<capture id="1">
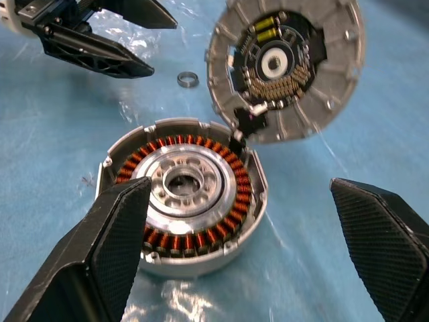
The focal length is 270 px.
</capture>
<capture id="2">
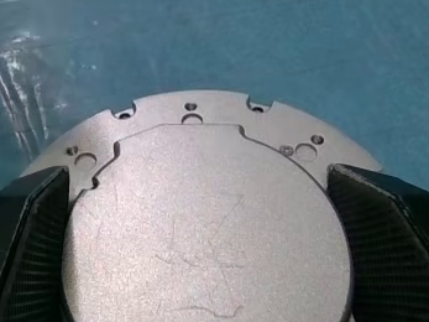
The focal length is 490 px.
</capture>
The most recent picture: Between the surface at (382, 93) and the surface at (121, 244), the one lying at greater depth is the surface at (382, 93).
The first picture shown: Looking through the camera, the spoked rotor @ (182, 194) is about 6 inches away.
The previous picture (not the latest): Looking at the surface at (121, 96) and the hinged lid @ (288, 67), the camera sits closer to the hinged lid @ (288, 67).
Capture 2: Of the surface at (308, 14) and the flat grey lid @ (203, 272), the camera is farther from the surface at (308, 14).
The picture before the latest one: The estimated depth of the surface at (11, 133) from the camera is 8 inches.
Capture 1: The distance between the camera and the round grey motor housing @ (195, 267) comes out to 5 inches.
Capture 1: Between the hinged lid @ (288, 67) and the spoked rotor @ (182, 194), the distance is 4 inches.
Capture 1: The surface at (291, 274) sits 6 inches from the camera.
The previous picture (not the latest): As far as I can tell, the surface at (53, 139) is 8 inches from the camera.
